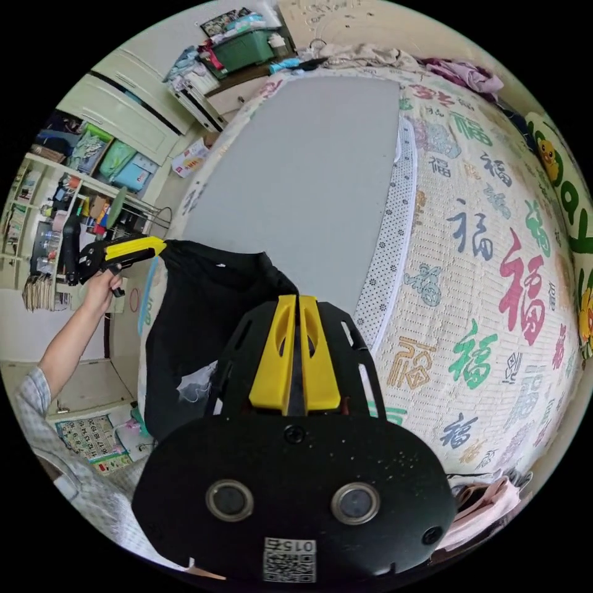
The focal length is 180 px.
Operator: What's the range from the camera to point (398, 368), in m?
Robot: 0.265 m or so.
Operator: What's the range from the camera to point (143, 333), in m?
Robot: 0.498 m or so.
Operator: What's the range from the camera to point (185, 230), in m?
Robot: 0.446 m or so.
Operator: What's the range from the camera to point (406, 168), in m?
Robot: 0.272 m or so.
